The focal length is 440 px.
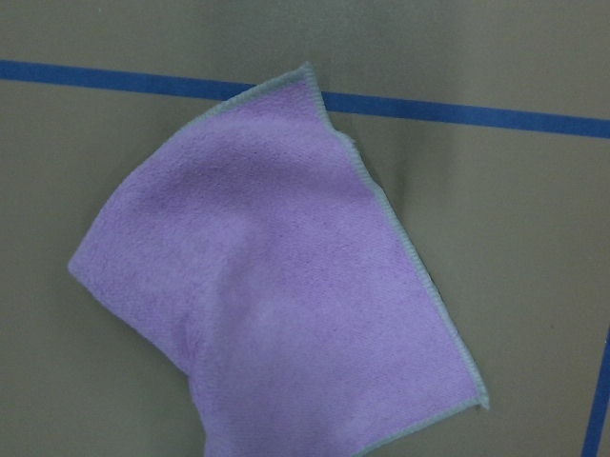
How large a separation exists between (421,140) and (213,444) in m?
0.195

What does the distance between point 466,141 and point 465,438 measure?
18.4 centimetres

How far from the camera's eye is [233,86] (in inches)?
9.52

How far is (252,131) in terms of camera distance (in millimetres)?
230

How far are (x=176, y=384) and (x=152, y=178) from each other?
12.8cm

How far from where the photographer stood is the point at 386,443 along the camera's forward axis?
0.900 feet

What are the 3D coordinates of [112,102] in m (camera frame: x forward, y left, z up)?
(0.242, 0.106, 0.069)

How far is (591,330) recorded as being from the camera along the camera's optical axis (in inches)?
10.51

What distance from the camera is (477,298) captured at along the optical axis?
0.263 m

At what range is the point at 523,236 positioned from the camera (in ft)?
0.844

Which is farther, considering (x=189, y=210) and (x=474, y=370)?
(x=474, y=370)

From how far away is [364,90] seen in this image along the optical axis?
0.243m

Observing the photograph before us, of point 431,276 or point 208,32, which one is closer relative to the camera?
point 208,32

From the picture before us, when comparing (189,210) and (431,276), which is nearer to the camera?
(189,210)

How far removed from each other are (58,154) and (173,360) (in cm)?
13.2

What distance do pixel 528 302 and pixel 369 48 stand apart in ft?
0.574

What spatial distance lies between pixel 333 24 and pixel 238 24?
0.166 ft

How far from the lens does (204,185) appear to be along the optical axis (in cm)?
23.8

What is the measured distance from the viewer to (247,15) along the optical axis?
0.774ft

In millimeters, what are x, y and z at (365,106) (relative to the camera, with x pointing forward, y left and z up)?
(244, -33, 67)

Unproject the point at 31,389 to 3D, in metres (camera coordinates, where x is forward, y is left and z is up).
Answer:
(0.268, 0.167, -0.099)
